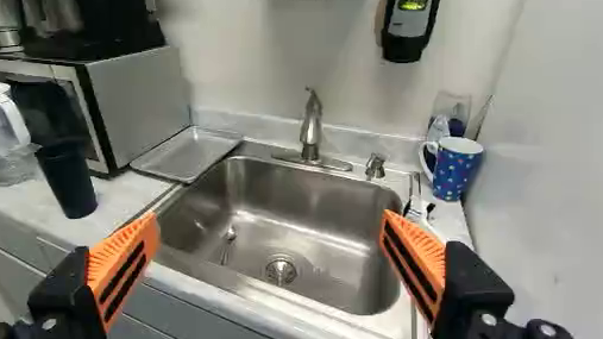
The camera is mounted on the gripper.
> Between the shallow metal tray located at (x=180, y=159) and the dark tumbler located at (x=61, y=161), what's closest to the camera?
the dark tumbler
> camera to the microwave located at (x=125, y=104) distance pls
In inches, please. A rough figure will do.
31 inches
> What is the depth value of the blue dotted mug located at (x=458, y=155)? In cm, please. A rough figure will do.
63 centimetres
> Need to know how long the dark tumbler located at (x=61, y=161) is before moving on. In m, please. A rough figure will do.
0.17 metres
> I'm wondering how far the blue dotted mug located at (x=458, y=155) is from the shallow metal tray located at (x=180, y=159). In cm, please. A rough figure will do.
73 centimetres
